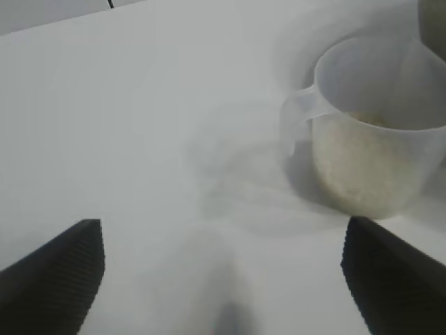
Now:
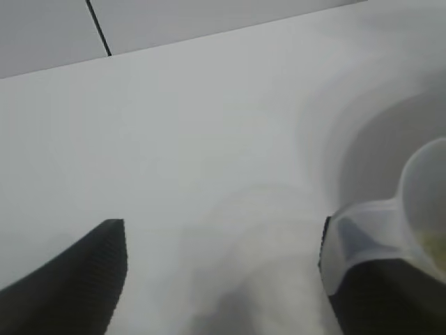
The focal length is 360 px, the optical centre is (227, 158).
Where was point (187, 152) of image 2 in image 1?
[182, 77]
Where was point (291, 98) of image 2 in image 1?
[263, 32]
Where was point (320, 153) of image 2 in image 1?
[285, 71]
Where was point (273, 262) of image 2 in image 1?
[252, 142]
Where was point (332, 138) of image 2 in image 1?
[295, 60]
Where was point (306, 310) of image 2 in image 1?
[275, 167]
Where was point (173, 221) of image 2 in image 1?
[177, 123]
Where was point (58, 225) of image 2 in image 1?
[88, 132]
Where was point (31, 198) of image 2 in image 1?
[62, 116]
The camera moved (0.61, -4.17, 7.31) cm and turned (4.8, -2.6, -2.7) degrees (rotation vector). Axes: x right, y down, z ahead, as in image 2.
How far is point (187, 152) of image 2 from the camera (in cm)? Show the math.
Match in image 1: (182, 77)
Lens distortion: small
Corrected for the turn = (182, 77) rotated by (-4.8, 2.6, 2.7) degrees = (202, 107)
Disparity in y = 107 - 152 = -45 px
Pixels from centre = 107 - 158 = -51 px
Depth = (focal length · move down - pixels from centre · move ahead) / disparity = (360 · (-4.17) - (-51) · 7.31) / (-45) = (-1501.2 - (-372.81)) / (-45) = -1128.39 / (-45) = 25.1 cm
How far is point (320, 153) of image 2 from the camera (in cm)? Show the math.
Match in image 1: (285, 71)
Lens distortion: small
Corrected for the turn = (285, 71) rotated by (-4.8, 2.6, 2.7) degrees = (304, 105)
Disparity in y = 105 - 153 = -48 px
Pixels from centre = 105 - 158 = -53 px
Depth = (focal length · move down - pixels from centre · move ahead) / disparity = (360 · (-4.17) - (-53) · 7.31) / (-48) = (-1501.2 - (-387.43)) / (-48) = -1113.77 / (-48) = 23.2 cm
